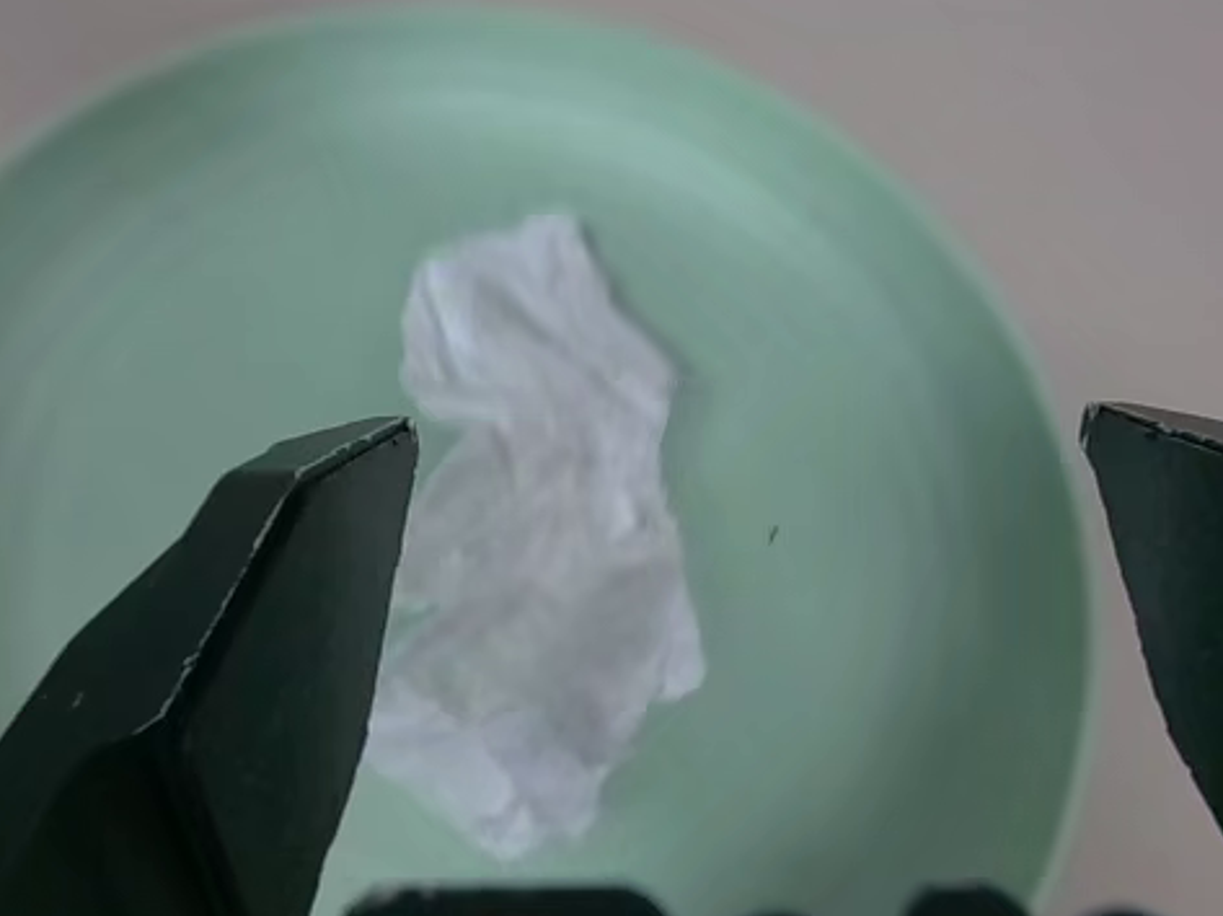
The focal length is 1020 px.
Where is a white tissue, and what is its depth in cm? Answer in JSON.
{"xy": [539, 583], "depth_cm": 16.0}
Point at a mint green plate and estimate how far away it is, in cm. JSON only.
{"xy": [166, 293], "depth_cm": 18.1}
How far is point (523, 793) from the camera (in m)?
0.150
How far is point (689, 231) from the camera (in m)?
0.207
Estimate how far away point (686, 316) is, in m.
0.199
